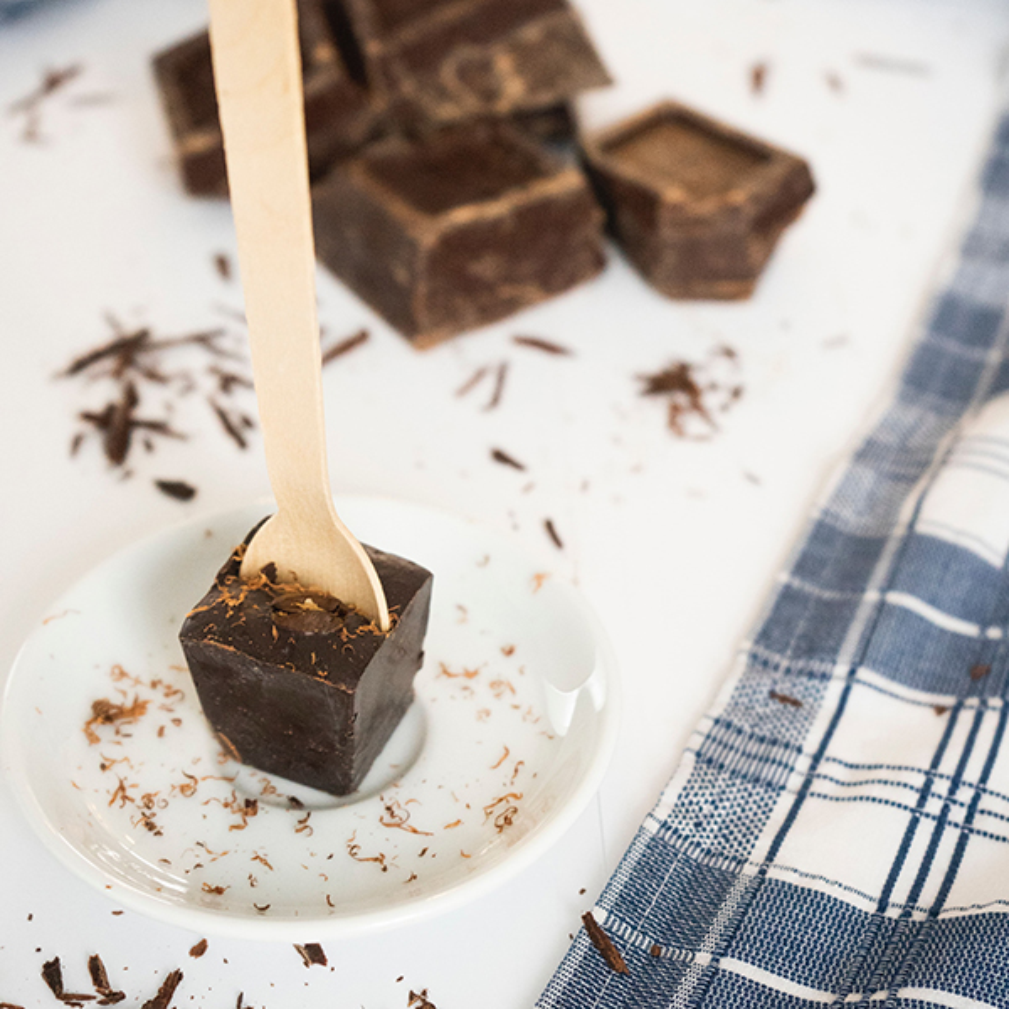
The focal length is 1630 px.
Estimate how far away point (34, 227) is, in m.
0.397
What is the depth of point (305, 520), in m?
0.274
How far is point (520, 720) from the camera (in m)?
0.291
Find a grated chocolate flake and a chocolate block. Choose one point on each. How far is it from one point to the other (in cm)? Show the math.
Grated chocolate flake: pixel (604, 944), depth: about 27.5 cm
Chocolate block: pixel (458, 227), depth: about 36.2 cm
Difference across the image: about 13.9 cm
Depth difference = 36.2 - 27.5 = 8.7 cm
Distance = sqrt(difference across the image^2 + depth difference^2) = sqrt(13.9^2 + 8.7^2) = 16.4 cm
